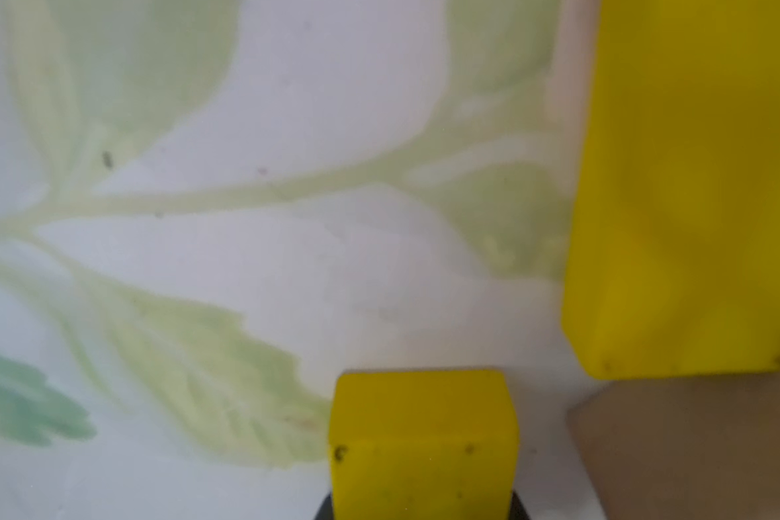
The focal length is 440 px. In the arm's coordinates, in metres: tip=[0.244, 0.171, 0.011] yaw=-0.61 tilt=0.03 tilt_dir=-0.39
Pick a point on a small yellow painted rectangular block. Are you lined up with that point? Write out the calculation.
Small yellow painted rectangular block: at (424, 461)
Where the gripper would land: (421, 510)
Gap right in the picture: about 0.000 m
Gap up in the picture: about 0.029 m
Picture right, in the arm's axes = (cos(yaw), sin(yaw)) = (cos(-0.61), sin(-0.61)) = (0.820, -0.573)
Picture up, in the arm's axes = (-sin(yaw), cos(yaw)) = (0.573, 0.820)
Move = gap right * picture right + gap up * picture up = 0.000 * (0.820, -0.573) + 0.029 * (0.573, 0.820) = (0.017, 0.024) m
Target = tip + move = (0.244, 0.171) + (0.017, 0.024) = (0.261, 0.195) m
Length of the move = sqrt(0.017^2 + 0.024^2) = 0.029 m
Lined up (within 0.02 m)? 0.029 >= 0.02, so no
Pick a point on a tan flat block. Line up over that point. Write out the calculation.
Tan flat block: at (758, 461)
Where the gripper would land: (421, 510)
Gap right in the picture: about 0.045 m
Gap up in the picture: about 0.038 m
Picture right, in the arm's axes = (cos(yaw), sin(yaw)) = (cos(-0.61), sin(-0.61)) = (0.820, -0.573)
Picture up, in the arm's axes = (-sin(yaw), cos(yaw)) = (0.573, 0.820)
Move = gap right * picture right + gap up * picture up = 0.045 * (0.820, -0.573) + 0.038 * (0.573, 0.820) = (0.059, 0.005) m
Target = tip + move = (0.244, 0.171) + (0.059, 0.005) = (0.303, 0.176) m
Length of the move = sqrt(0.059^2 + 0.005^2) = 0.059 m
Lined up before moving (within 0.02 m)? 0.059 >= 0.02, so no
